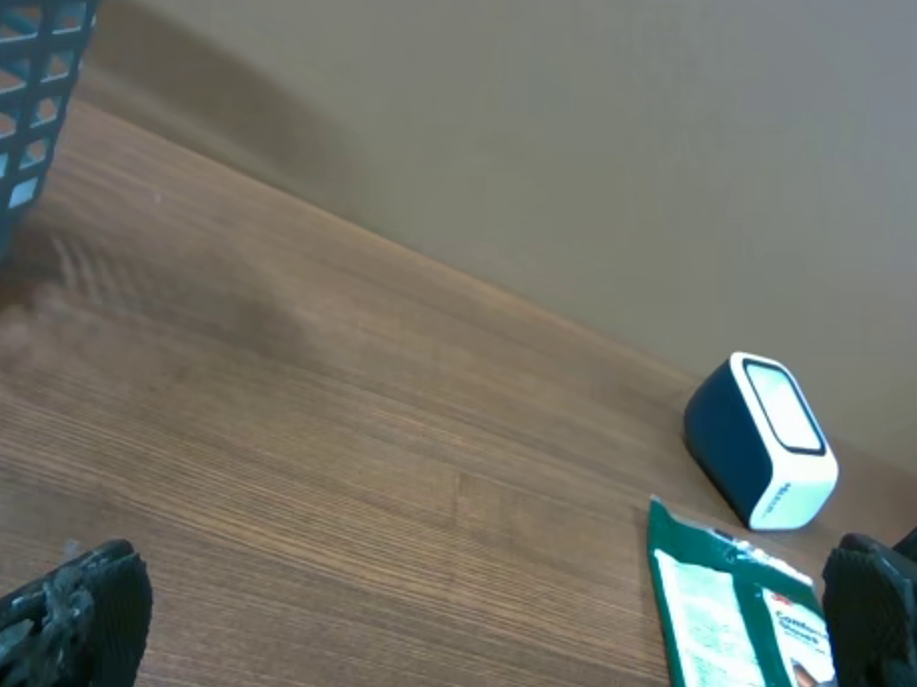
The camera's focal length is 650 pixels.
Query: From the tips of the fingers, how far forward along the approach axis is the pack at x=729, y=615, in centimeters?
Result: 19.5
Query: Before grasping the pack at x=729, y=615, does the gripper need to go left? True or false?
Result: false
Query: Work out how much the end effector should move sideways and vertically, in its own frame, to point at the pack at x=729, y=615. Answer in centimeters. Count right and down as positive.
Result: [13.9, 23.0]
